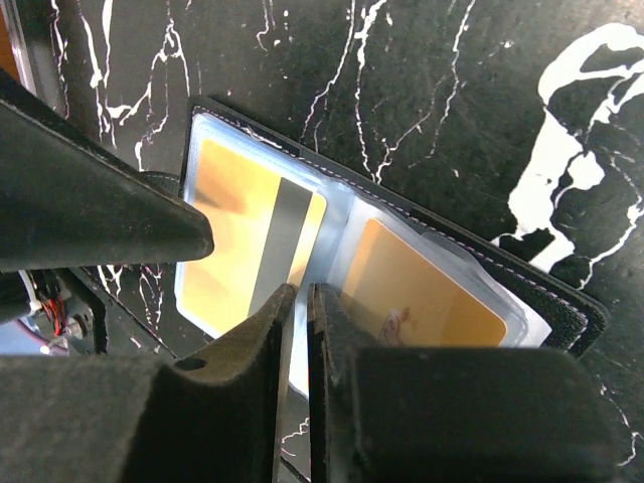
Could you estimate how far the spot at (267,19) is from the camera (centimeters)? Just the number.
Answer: 13.2
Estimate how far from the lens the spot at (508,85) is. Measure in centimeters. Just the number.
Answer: 9.8
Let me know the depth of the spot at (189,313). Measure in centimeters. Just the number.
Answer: 18.5
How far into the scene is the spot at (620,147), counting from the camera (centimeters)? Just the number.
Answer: 8.9
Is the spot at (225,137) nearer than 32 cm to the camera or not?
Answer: yep
